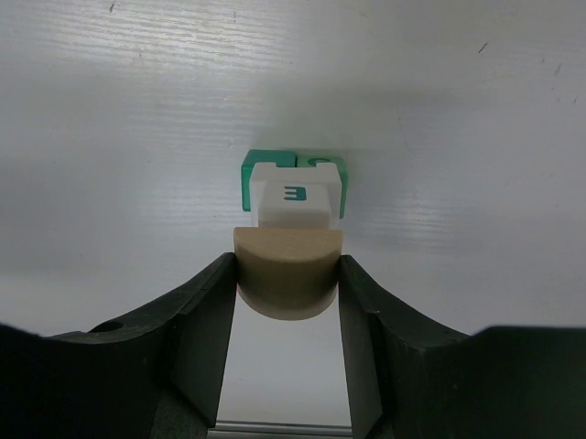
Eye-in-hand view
[INFO] pixel (373, 269) depth estimate: 27cm
[INFO] pixel (451, 267) distance from lens: 26cm
[INFO] nearer the camera, pixel (265, 239) or pixel (527, 29): pixel (265, 239)
[INFO] distance between pixel (373, 269) and pixel (372, 194): 6cm
[INFO] pixel (372, 194) z-depth: 24cm
[INFO] camera depth of pixel (264, 142): 22cm
[INFO] viewer distance to pixel (275, 99): 21cm
